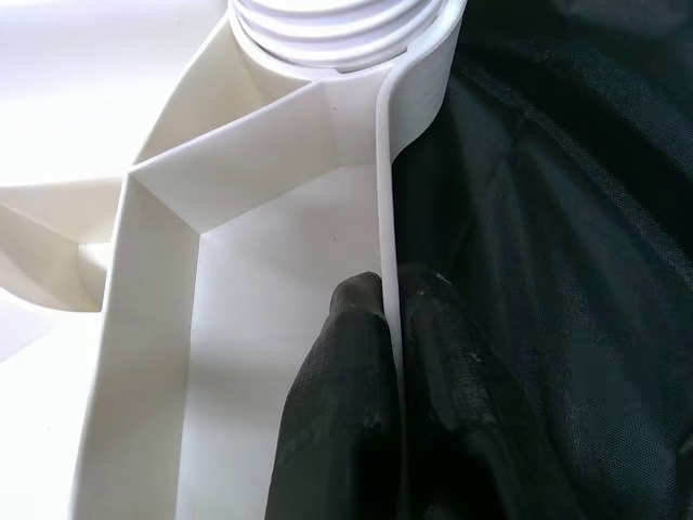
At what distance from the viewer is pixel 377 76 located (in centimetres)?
11.4

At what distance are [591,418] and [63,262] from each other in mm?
180

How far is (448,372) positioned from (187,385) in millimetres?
97

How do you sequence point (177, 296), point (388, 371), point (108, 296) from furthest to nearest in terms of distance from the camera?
point (177, 296) > point (108, 296) > point (388, 371)

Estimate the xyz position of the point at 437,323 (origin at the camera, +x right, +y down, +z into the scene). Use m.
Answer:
(0.013, 0.010, 0.067)

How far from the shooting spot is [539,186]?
0.126 metres

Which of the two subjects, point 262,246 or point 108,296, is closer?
point 108,296

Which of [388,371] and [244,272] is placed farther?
[244,272]

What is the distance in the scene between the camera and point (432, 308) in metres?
0.070

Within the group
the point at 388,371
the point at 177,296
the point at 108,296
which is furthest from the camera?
the point at 177,296

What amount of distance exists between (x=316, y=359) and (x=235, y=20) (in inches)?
4.27

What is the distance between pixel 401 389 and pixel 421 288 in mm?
17

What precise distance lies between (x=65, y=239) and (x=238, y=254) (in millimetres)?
76

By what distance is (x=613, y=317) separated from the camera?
0.108 m

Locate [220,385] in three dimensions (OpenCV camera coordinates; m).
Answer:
(-0.038, 0.038, 0.129)

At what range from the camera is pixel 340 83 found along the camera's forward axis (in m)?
0.116

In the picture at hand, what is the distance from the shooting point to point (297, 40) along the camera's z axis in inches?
4.42

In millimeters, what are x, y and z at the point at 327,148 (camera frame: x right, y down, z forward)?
(-7, -34, 136)

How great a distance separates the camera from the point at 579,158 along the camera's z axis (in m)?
0.125

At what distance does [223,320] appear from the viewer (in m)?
0.138

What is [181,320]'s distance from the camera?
13.4cm

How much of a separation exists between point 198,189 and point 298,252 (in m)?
0.036

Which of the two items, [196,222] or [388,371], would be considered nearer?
[388,371]
